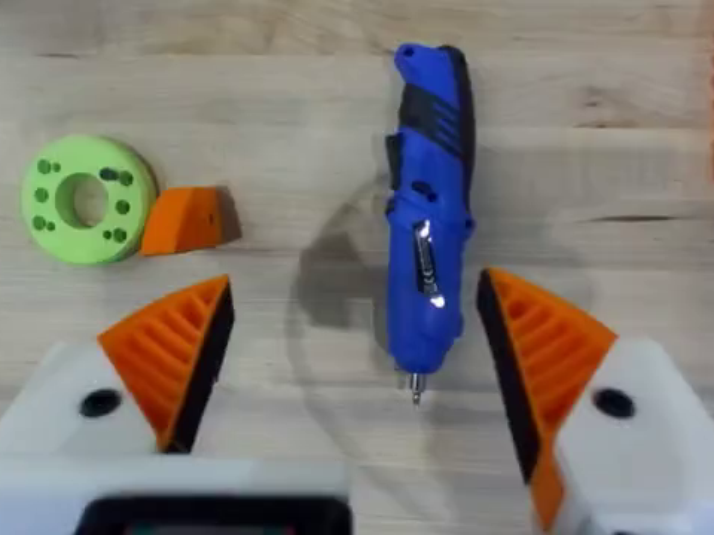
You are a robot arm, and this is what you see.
Can u tell how long the blue screwdriver is
I need it in cm.
around 19.6 centimeters
Tell me how far into the scene the green disc sits, measured from the camera. I need it in cm.
around 36.2 centimeters
Grasp planning: width of the blue screwdriver (cm)?
around 5.3 centimeters
